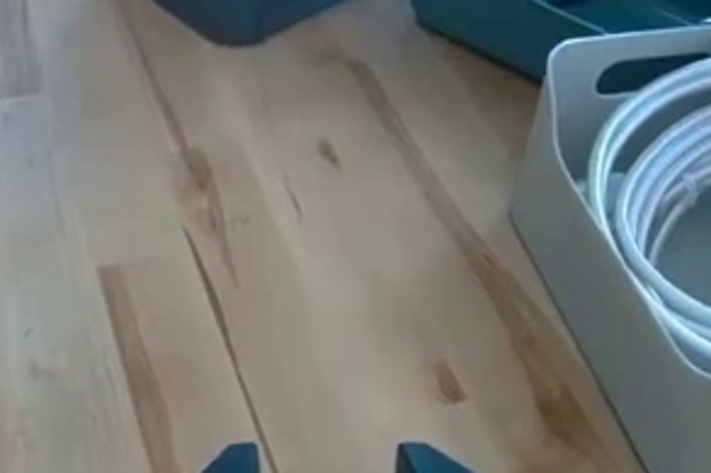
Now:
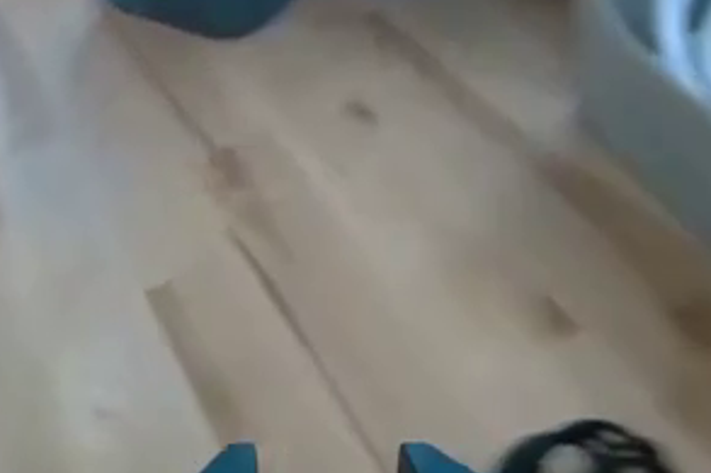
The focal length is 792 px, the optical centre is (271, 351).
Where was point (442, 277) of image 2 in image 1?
[364, 325]
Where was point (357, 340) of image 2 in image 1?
[280, 362]
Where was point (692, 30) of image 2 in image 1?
[616, 173]
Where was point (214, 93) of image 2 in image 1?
[199, 93]
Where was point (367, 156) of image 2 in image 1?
[324, 196]
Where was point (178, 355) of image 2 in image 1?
[118, 334]
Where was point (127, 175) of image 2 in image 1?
[101, 149]
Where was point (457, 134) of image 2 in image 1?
[405, 199]
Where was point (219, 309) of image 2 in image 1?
[163, 301]
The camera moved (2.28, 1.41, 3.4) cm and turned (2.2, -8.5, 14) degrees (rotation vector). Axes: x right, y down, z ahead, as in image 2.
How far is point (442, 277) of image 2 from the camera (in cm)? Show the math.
In image 1: (364, 325)
Lens distortion: small
Without the rotation = (364, 325) rotated by (-2.2, 8.5, -14) degrees = (479, 318)
Shift in y = 318 − 277 = 41 px
Pixels from centre = 318 − 351 = -33 px
Depth = (focal length × move down − pixels from centre × move ahead) / shift = (792 × 1.41 − (-33) × 3.4) / 41 = (1116.72 − (-112.2)) / 41 = 1228.92 / 41 = 30.0 cm
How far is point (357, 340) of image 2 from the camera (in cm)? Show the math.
In image 1: (280, 362)
Lens distortion: small
Without the rotation = (280, 362) rotated by (-2.2, 8.5, -14) degrees = (404, 376)
Shift in x = 404 − 357 = 47 px
Pixels from centre = 404 − 271 = 133 px
Depth = (focal length × move right − pixels from centre × move ahead) / shift = (792 × 2.28 − 133 × 3.4) / 47 = (1805.76 − 452.2) / 47 = 1353.56 / 47 = 28.8 cm
